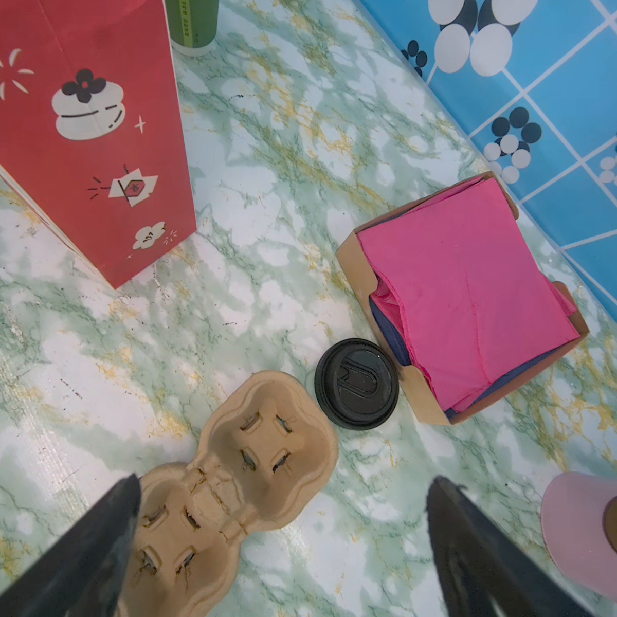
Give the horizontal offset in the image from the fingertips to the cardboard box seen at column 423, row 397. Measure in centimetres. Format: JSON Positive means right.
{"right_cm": 15.4}
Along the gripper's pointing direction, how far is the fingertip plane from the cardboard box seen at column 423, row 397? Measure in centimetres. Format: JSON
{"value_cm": 21.8}
